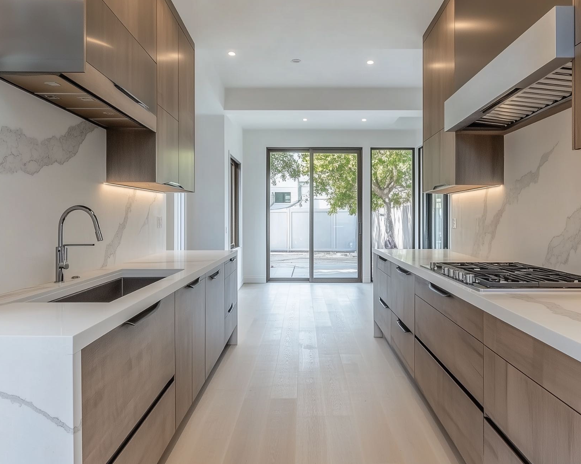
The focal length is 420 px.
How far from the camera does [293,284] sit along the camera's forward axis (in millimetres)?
6919

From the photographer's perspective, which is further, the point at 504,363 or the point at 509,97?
the point at 509,97

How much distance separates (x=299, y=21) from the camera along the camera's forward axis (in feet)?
10.2

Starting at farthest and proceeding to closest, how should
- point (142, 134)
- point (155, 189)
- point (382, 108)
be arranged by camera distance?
point (382, 108) > point (155, 189) > point (142, 134)

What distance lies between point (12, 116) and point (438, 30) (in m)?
2.64

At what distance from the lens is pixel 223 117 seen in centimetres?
554

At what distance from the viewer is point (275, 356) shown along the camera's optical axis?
3397 millimetres

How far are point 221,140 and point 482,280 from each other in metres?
4.40

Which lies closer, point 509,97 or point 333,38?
point 509,97

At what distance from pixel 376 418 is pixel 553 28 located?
2.01m

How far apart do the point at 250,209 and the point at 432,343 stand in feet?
17.0

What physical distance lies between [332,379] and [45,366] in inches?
83.6

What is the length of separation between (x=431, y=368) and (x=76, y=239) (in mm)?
1963

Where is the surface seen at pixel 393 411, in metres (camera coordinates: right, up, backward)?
(0.59, -1.03, -2.40)

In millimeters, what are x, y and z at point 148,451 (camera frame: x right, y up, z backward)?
(-538, -837, -1661)

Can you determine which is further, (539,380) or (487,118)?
(487,118)

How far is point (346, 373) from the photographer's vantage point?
2998 mm

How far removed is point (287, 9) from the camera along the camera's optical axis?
9.60ft

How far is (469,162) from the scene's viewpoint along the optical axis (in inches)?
106

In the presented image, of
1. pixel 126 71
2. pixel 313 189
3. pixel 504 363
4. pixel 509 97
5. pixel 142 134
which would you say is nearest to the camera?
pixel 504 363

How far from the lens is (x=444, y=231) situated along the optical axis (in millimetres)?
5978

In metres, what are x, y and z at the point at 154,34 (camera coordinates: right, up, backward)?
(-0.82, 1.20, -2.60)

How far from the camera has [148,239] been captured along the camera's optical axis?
10.9 ft
